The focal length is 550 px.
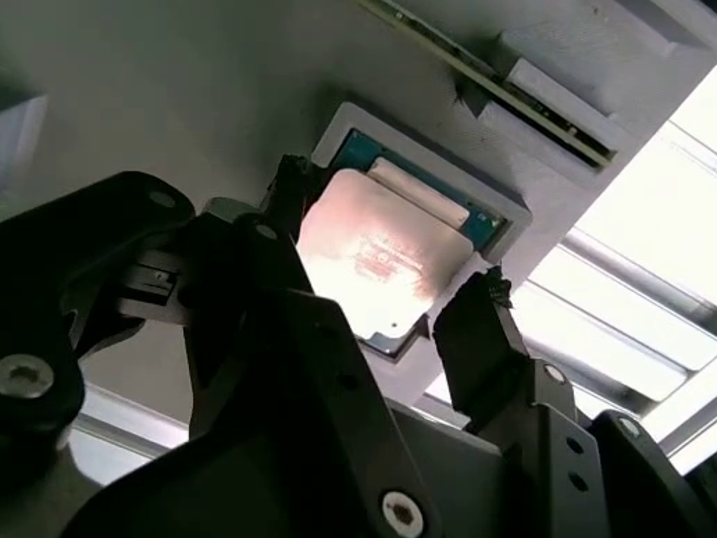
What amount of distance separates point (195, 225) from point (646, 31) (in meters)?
0.113

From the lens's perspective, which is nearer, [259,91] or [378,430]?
[378,430]

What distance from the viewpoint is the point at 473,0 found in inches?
5.13

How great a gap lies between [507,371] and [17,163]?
13.9 centimetres

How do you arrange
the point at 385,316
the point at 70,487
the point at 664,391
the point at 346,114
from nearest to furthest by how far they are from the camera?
the point at 70,487 < the point at 346,114 < the point at 385,316 < the point at 664,391

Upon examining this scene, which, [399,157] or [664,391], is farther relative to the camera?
[664,391]

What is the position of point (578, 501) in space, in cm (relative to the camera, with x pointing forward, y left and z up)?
(7.9, -3.2, -3.3)

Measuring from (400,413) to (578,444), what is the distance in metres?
0.033

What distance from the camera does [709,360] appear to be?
19.1 cm

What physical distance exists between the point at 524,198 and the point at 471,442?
0.278 feet

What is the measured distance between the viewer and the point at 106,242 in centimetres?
8.7

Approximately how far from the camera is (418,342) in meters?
0.166

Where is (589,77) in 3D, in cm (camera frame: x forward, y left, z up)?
(13.8, -5.7, 4.7)

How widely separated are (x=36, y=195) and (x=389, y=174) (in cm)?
10.3

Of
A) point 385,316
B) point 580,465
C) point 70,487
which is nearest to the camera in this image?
point 70,487

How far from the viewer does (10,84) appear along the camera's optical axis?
141 millimetres

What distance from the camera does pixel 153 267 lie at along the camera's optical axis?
98 mm

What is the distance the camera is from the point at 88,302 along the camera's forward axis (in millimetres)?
85

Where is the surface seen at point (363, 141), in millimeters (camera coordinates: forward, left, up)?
(136, -1, 31)

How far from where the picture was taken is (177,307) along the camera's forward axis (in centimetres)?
10.3

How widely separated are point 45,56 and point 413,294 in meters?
0.114

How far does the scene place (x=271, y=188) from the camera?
13.9cm

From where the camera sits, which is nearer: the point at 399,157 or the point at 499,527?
the point at 499,527
